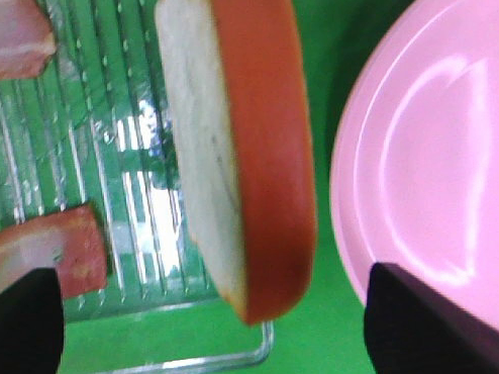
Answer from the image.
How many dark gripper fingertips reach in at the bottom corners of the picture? Two
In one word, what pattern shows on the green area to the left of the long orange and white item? Stripes
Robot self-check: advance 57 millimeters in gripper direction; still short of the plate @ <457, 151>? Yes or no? Yes.
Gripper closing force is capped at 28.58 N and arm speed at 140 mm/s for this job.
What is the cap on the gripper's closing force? 28.58 N
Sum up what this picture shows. A blurry close-up of a long orange and whitish block on a wire rack over a green surface, with a round pink plate to the right and dark gripper fingertips at the bottom.
